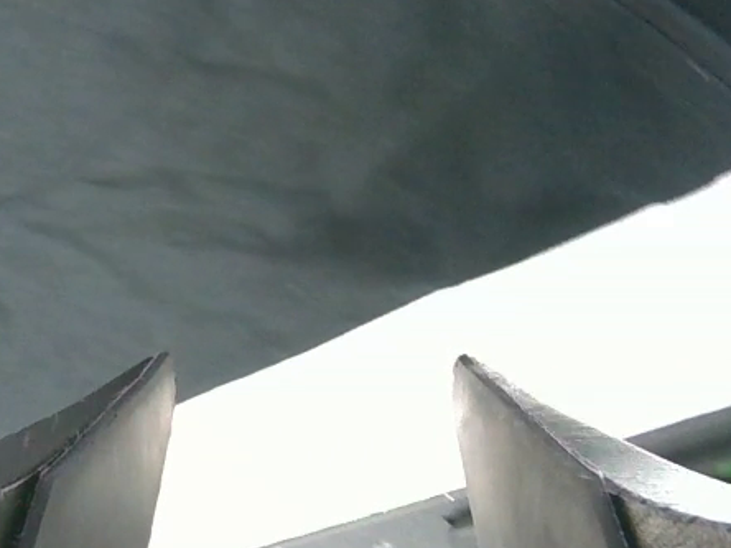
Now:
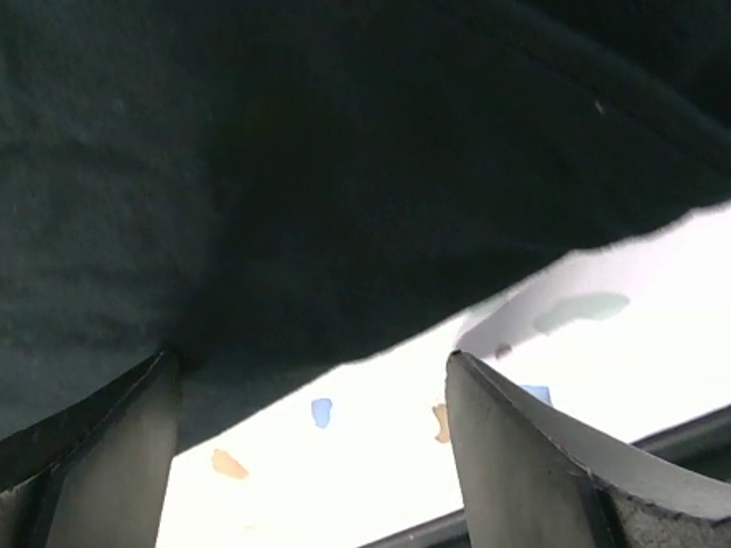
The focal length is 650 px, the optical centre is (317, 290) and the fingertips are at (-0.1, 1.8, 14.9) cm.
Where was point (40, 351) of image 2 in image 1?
[188, 250]
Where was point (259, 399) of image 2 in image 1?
[364, 313]
